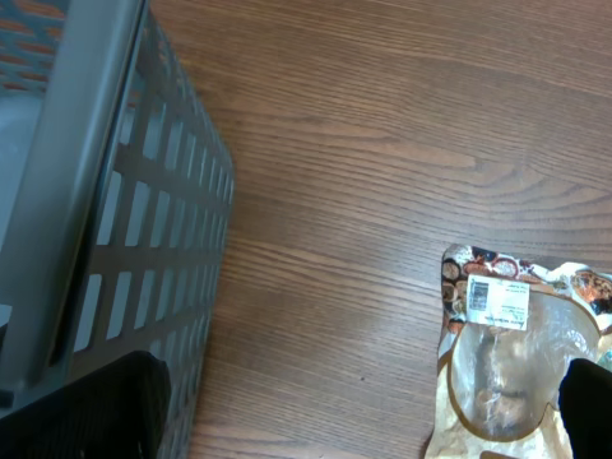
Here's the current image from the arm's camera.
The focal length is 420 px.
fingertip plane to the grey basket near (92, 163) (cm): 3.1
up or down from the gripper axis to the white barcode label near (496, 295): down
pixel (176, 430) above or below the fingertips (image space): below
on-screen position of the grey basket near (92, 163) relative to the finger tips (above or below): above
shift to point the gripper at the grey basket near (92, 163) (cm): left by 6.8, then up by 4.1
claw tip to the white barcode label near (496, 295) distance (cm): 27.0
